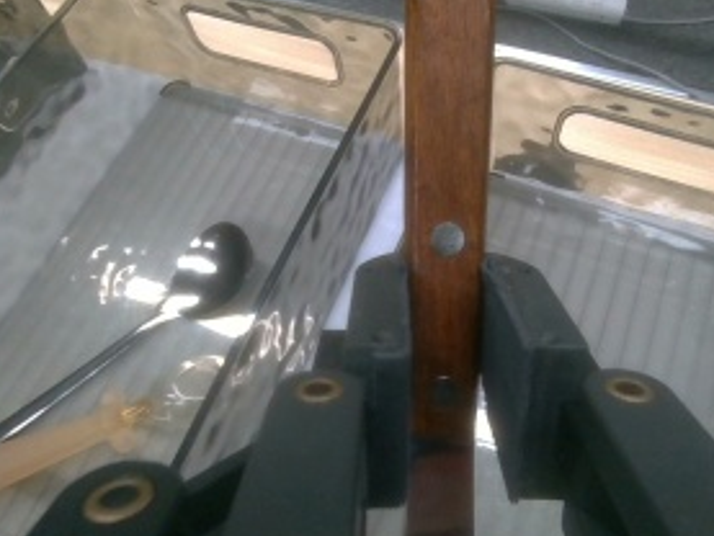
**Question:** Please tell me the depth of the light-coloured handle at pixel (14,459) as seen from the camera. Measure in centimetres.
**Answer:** 23.4 cm

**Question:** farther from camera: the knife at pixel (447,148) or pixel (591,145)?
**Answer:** pixel (591,145)

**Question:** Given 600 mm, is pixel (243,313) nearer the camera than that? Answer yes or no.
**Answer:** yes

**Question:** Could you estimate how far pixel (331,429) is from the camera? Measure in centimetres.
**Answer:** 6.2 cm

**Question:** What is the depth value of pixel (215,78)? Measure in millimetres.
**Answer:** 320 mm

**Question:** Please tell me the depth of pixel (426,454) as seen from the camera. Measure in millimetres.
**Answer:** 89 mm

